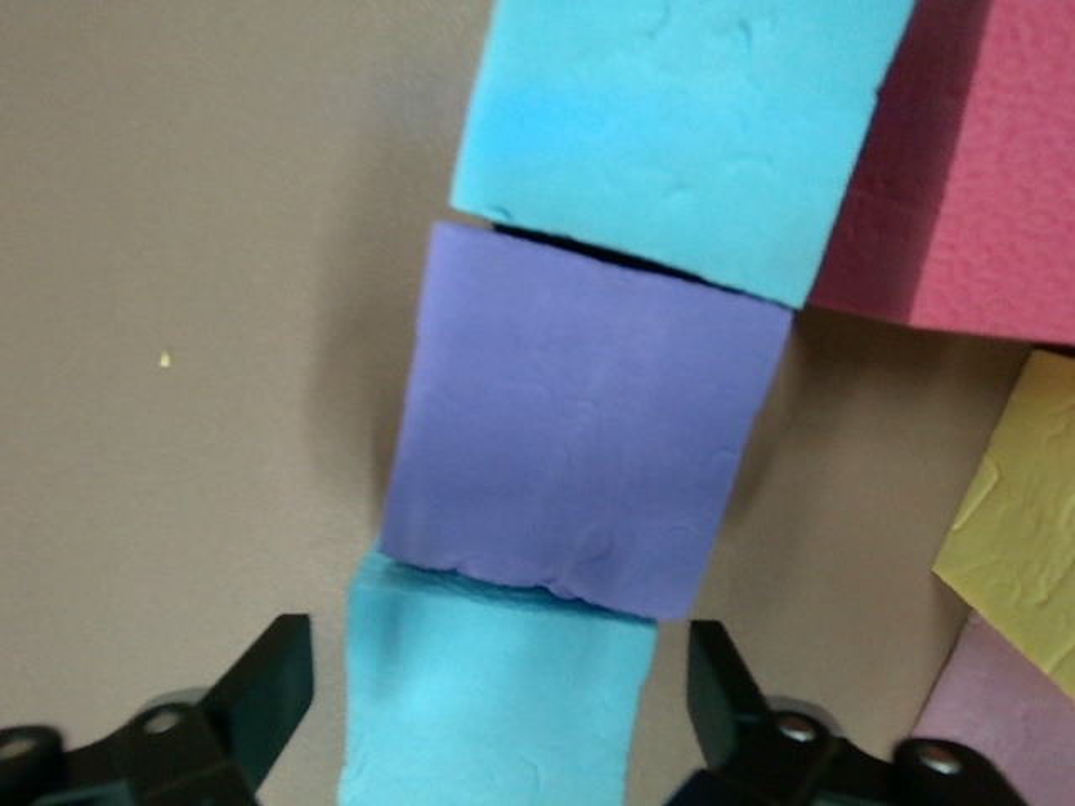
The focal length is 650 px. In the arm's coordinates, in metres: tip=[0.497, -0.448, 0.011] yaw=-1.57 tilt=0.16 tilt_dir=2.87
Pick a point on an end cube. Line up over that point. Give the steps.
End cube: pixel (486, 662)
Going straight down, the gripper lands at: (501, 656)
Gap right in the image ~ 0.003 m
Gap up in the image ~ 0.027 m
Image right, in the arm's axes = (cos(yaw), sin(yaw)) = (cos(-1.57), sin(-1.57)) = (0.001, -1.000)
Image up, in the arm's axes = (-sin(yaw), cos(yaw)) = (1.000, 0.001)
Move = gap right * image right + gap up * image up = 0.003 * (0.001, -1.000) + 0.027 * (1.000, 0.001) = (0.027, -0.003) m
New position = tip + move = (0.497, -0.448) + (0.027, -0.003) = (0.524, -0.451) m
Distance to move = sqrt(0.027**2 + (-0.003)**2) = 0.027 m
Already lined up (within 0.02 m)? 0.027 >= 0.02, so no
